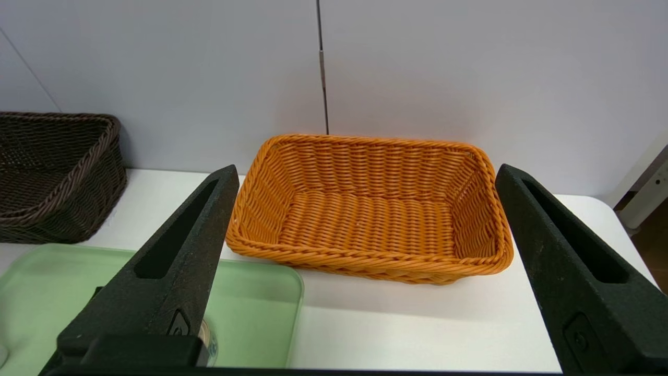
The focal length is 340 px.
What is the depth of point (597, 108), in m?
0.40
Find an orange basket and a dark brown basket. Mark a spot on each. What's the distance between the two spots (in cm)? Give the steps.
Orange basket: at (372, 208), depth ≈ 48.1 cm
Dark brown basket: at (66, 153), depth ≈ 53.0 cm
Difference in the image plane ≈ 48.6 cm
Depth difference = 53.0 − 48.1 = 4.9 cm
Total distance = √(difference in the image plane² + depth difference²) = √(48.6² + 4.9²) = 48.8 cm
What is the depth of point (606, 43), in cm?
34.9
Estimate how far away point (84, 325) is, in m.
0.06
